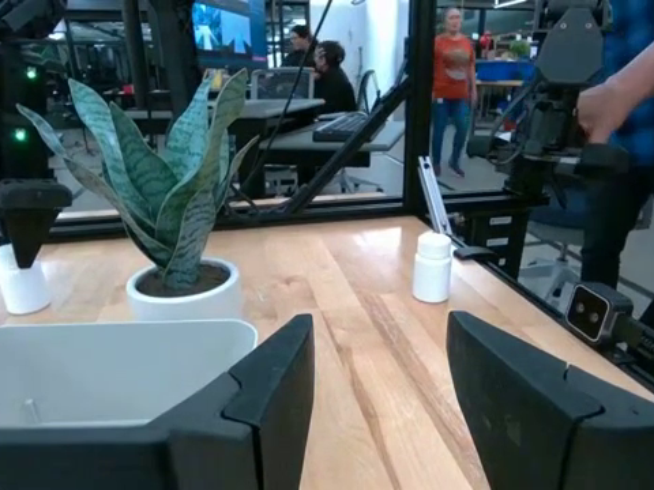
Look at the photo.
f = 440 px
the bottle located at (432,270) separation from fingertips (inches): 15.0
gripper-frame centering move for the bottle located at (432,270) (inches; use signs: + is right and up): [3.6, -5.1]
